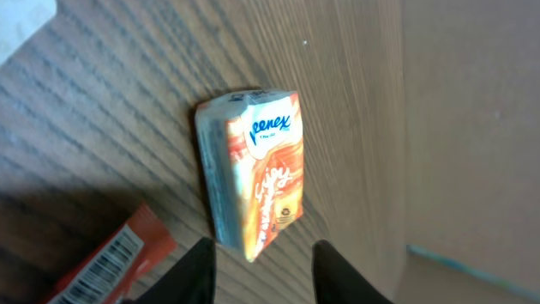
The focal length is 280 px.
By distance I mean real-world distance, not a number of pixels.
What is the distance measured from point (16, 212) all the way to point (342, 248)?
286 mm

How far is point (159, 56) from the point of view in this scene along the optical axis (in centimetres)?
10.7

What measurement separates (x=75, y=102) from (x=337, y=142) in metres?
0.199

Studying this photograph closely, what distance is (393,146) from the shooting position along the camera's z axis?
1.283ft

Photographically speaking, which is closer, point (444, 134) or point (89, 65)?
point (89, 65)

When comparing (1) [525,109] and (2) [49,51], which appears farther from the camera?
(1) [525,109]

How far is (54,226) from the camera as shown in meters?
0.089

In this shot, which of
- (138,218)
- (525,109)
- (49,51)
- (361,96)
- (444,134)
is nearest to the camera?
(49,51)

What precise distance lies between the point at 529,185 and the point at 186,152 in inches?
19.14

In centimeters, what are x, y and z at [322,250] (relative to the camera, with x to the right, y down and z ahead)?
(1.6, 2.9, 8.4)

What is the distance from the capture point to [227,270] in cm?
16.1

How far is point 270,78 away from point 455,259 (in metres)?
0.661

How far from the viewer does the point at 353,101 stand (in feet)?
0.844

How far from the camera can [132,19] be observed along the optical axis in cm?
9.6

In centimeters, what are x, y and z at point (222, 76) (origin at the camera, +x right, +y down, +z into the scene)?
(-2.3, -3.6, 13.2)

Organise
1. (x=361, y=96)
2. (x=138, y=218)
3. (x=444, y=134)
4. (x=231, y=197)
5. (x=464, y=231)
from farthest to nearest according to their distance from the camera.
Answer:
1. (x=464, y=231)
2. (x=444, y=134)
3. (x=361, y=96)
4. (x=231, y=197)
5. (x=138, y=218)

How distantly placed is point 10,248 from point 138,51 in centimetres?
7.4

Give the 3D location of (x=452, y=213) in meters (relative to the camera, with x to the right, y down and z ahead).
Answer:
(0.334, 0.112, 0.510)

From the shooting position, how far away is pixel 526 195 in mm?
406

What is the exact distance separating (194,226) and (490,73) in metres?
0.376

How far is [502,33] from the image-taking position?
29.4 centimetres

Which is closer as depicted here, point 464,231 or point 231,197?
point 231,197

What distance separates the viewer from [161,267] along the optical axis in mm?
125
